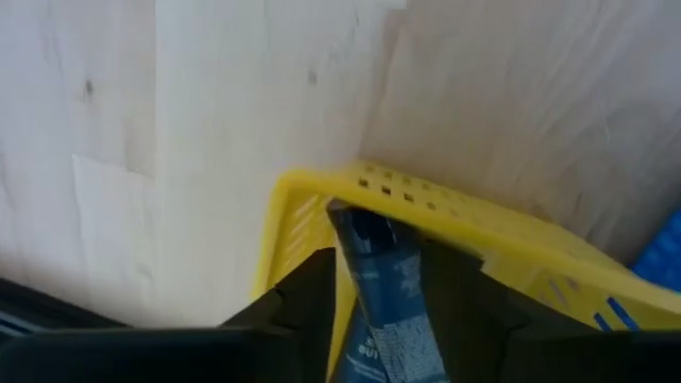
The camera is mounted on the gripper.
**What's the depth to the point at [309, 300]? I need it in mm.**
69mm.

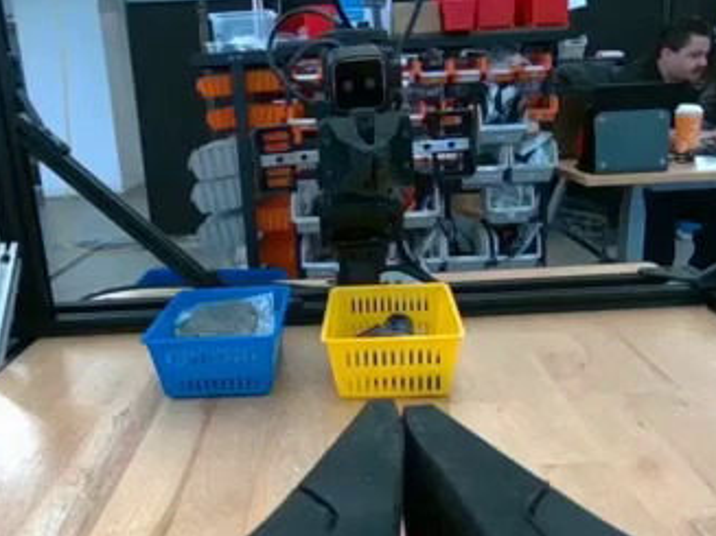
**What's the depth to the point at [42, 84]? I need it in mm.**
4371mm.

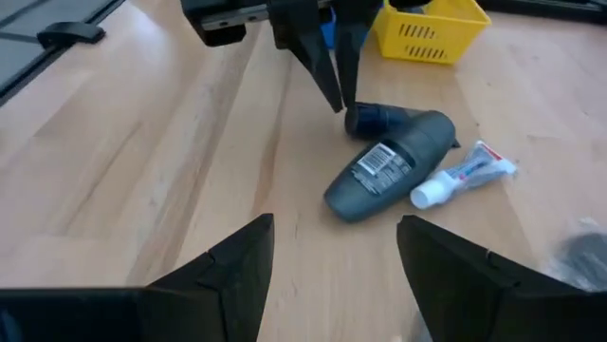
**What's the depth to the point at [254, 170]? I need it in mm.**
234mm.

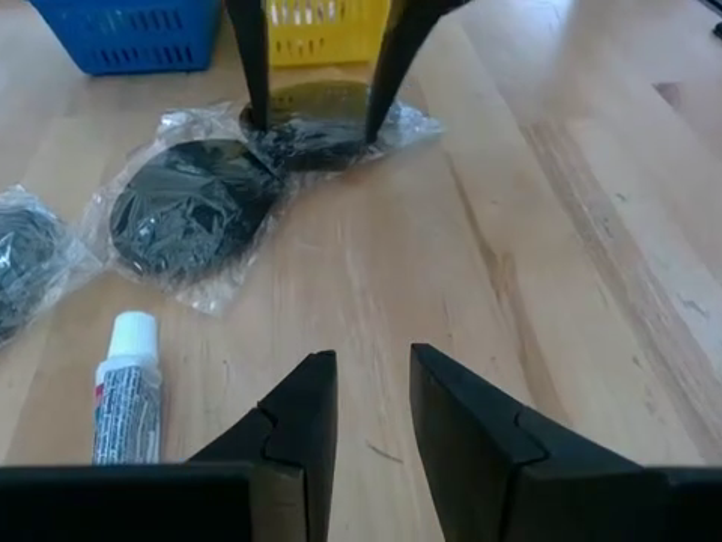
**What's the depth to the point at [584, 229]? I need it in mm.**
235mm.

